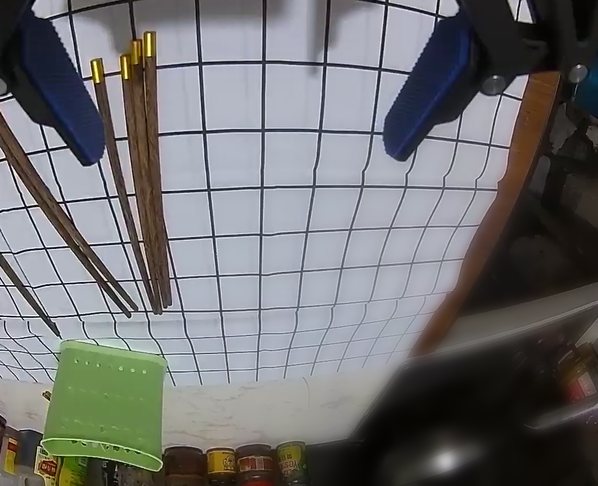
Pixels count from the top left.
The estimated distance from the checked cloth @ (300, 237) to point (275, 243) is 2 cm.
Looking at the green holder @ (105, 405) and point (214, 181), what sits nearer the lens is point (214, 181).
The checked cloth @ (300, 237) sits 30 cm from the camera.
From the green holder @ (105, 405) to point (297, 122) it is 34 cm.
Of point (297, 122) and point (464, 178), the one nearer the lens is point (297, 122).
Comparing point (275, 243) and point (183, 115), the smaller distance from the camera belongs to point (183, 115).
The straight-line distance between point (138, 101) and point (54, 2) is 9 cm.
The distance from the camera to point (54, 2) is 13 cm.
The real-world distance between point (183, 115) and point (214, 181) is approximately 6 cm.
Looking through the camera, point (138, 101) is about 19 cm away.
